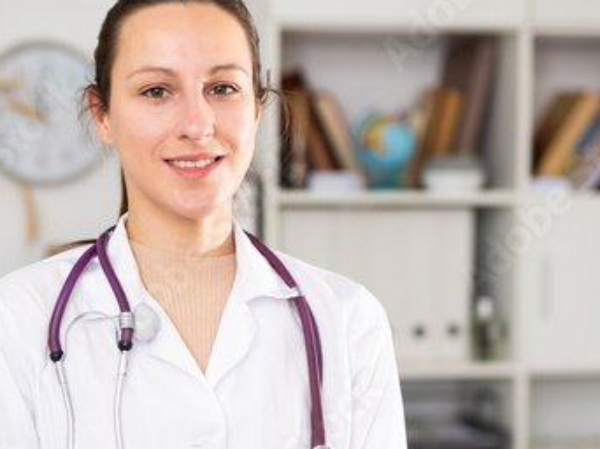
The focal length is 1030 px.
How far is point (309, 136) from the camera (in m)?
2.65
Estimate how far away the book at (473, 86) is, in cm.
274.6
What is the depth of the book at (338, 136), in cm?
266.8
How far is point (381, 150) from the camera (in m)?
2.66
